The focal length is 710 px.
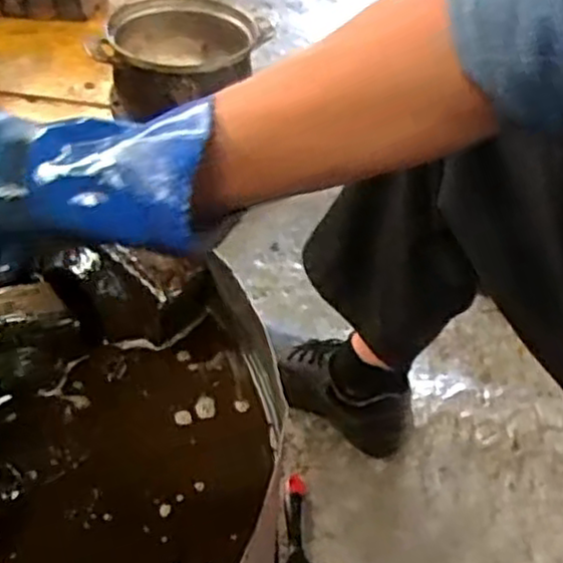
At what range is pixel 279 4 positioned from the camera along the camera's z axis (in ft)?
6.831

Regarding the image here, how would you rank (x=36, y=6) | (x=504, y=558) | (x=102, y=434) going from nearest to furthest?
(x=102, y=434) < (x=504, y=558) < (x=36, y=6)

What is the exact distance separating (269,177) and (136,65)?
81.7cm

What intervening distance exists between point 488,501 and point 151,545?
0.534 m

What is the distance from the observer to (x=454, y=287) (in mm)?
697

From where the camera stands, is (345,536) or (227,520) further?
(345,536)

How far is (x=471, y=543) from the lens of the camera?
2.724 ft

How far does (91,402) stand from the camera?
0.567m

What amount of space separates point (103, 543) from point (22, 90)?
145.2cm

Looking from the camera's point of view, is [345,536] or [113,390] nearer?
[113,390]

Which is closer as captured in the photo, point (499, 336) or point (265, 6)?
point (499, 336)

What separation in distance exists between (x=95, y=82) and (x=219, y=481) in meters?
1.385

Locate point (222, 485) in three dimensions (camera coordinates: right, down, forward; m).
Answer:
(-0.044, 0.150, 0.514)

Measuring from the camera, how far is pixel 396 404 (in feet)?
2.860

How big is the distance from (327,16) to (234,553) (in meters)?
1.927

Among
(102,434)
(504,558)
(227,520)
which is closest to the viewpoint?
(227,520)

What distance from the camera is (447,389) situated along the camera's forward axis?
3.373 feet

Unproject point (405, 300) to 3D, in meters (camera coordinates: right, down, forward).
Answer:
(0.130, 0.021, 0.744)

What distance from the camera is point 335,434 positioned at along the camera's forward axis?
0.919m

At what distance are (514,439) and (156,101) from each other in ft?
2.740

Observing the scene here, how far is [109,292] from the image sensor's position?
59.6 cm

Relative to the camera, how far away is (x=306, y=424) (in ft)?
3.020

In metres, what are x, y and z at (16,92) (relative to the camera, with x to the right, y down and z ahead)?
(-0.624, -0.442, 1.685)
